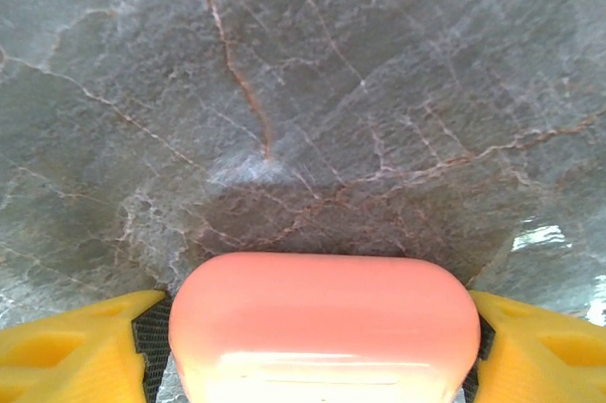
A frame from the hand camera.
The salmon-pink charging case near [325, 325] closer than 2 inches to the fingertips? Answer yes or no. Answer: yes
